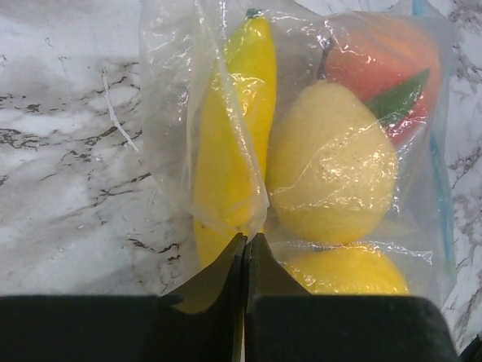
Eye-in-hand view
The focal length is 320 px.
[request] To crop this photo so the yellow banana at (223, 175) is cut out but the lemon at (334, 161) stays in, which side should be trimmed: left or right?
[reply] left
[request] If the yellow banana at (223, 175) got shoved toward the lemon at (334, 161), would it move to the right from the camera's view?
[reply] yes
